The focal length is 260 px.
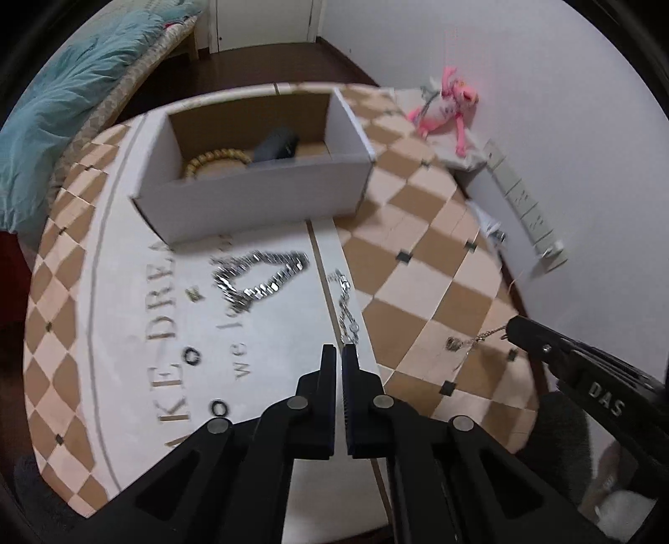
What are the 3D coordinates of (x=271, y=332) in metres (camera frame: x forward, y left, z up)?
(0.183, 0.048, -0.035)

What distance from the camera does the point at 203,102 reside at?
181 mm

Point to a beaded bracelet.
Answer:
(217, 161)

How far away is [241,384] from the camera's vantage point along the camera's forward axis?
0.541 ft

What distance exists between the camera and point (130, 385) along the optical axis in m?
0.144

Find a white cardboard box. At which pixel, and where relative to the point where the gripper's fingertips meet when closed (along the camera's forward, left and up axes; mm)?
(251, 201), offset (48, 64, 98)

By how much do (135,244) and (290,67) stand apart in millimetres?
1726

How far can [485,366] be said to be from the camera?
0.645ft

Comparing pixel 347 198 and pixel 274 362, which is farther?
pixel 347 198

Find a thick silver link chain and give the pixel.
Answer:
(259,276)

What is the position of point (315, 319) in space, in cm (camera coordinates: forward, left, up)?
(19.2, 1.6, -2.6)

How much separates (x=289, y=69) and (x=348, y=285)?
5.651ft

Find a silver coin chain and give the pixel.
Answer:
(345, 301)

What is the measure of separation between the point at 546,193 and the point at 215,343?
0.801 meters

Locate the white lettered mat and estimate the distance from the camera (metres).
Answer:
[125,334], 0.158 metres

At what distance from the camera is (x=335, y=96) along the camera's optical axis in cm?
20.4

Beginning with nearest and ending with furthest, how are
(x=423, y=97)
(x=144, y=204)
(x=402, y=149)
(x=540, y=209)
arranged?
(x=144, y=204) < (x=402, y=149) < (x=540, y=209) < (x=423, y=97)

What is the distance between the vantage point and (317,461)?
15.2 centimetres

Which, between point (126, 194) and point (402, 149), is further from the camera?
point (402, 149)

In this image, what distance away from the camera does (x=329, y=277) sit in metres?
0.207

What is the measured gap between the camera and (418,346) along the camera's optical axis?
7.70 inches

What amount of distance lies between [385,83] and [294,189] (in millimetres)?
1322
